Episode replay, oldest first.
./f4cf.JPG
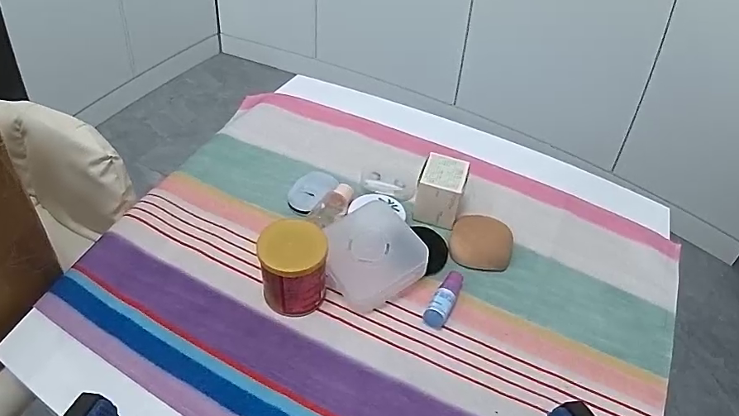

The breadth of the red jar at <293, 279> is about 1.9 inches.
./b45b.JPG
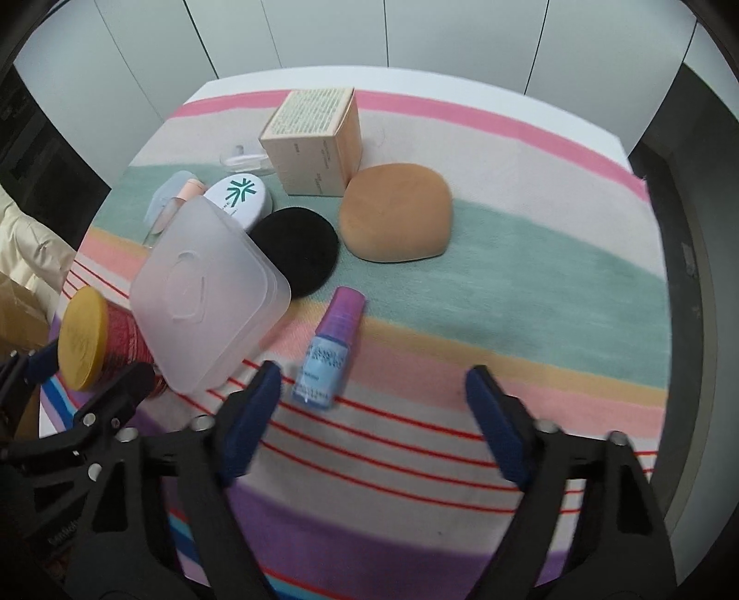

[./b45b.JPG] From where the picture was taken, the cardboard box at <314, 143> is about 4.9 inches away.
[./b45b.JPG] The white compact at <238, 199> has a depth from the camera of 6.1 inches.
